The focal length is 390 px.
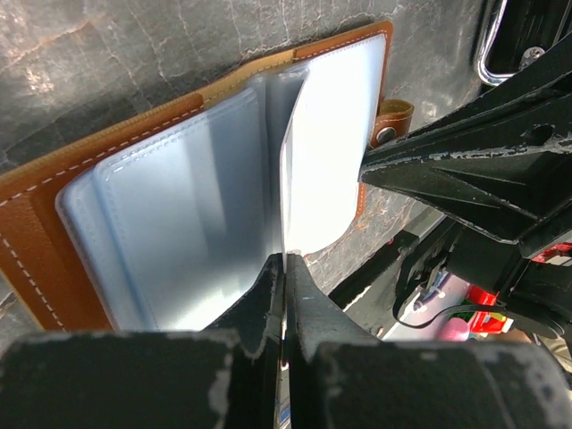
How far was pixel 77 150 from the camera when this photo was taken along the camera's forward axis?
0.091m

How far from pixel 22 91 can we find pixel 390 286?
30.9cm

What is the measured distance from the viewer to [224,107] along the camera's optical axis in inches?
4.52

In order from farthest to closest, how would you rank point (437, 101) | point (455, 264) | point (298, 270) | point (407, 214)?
point (455, 264)
point (407, 214)
point (437, 101)
point (298, 270)

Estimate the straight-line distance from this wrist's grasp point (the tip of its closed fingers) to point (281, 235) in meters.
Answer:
0.016

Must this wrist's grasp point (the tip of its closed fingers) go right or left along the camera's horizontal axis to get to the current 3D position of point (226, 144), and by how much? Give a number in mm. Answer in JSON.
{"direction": "left", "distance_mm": 18}

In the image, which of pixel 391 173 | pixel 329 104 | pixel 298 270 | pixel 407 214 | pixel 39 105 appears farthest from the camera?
pixel 407 214

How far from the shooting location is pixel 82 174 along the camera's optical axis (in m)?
0.091

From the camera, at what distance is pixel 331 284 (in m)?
0.247

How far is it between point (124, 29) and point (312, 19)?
6.7 cm

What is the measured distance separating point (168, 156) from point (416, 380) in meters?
0.091

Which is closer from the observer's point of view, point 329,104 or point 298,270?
point 298,270

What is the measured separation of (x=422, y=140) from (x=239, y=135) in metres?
0.086

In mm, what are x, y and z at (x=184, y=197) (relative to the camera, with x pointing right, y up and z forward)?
(-30, 5, 116)

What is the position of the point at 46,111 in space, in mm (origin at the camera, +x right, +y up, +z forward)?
(-53, 23, 86)

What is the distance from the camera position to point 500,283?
1.168ft

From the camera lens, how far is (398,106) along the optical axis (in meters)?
0.192

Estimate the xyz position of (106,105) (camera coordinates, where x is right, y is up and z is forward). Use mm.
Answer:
(-44, 27, 95)

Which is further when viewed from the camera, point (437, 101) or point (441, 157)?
point (437, 101)

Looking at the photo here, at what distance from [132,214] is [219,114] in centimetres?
3.8

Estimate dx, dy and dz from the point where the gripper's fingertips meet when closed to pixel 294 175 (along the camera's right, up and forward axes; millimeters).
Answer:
(4, 35, 9)

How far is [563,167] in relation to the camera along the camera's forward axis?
0.487 ft

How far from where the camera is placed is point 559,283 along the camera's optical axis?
1.043 ft

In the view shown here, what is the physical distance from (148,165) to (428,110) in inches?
7.61

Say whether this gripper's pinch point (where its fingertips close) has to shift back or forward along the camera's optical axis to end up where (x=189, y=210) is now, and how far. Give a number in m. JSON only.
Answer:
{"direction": "back", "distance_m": 0.030}

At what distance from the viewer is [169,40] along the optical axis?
0.325 feet

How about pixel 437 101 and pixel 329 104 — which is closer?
pixel 329 104
